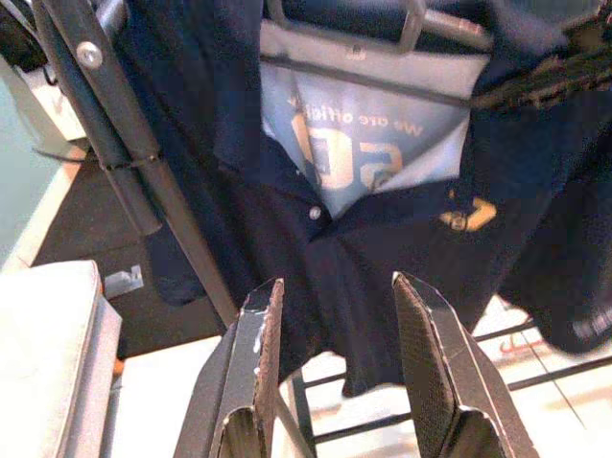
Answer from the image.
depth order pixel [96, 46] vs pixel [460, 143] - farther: Pixel [460, 143].
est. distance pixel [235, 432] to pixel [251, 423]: 0.3 cm.
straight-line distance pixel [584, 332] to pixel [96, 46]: 46.1 cm.
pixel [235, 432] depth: 6.7 cm.
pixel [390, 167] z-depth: 30.5 cm.
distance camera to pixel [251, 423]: 6.8 cm.
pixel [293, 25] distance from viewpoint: 22.4 cm.
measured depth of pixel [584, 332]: 37.5 cm.
